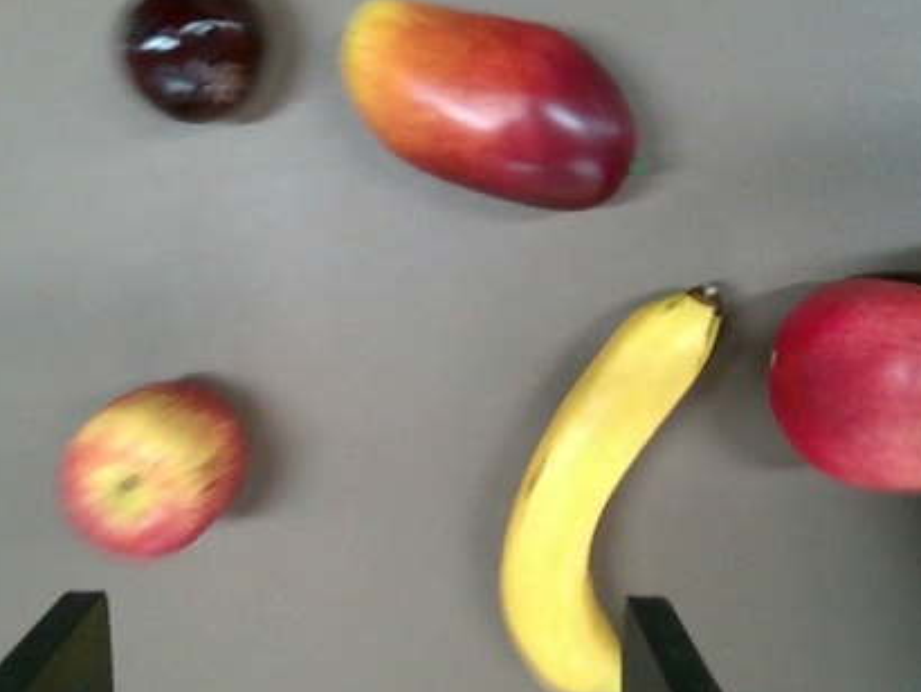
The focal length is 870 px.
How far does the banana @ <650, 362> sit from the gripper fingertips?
20.2 centimetres
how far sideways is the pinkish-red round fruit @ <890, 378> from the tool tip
16.6 centimetres right
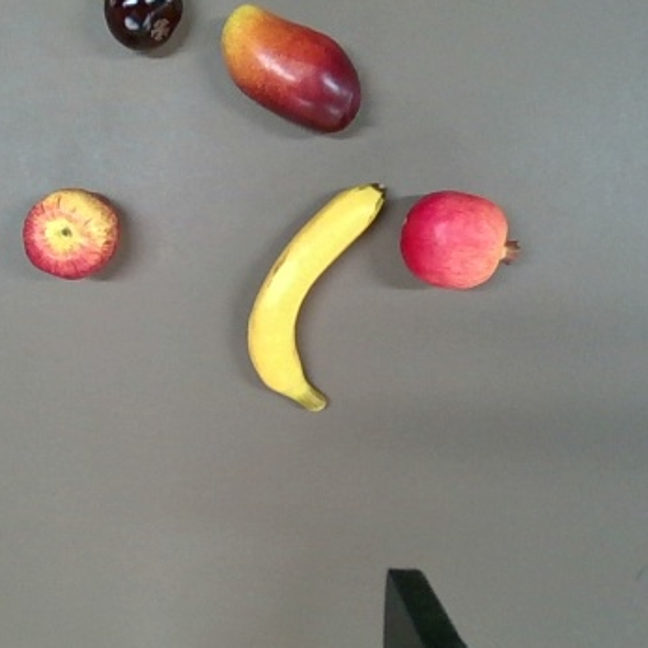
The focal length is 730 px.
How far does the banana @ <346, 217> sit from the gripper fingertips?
44.0 centimetres
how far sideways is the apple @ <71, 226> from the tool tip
10.2 centimetres left
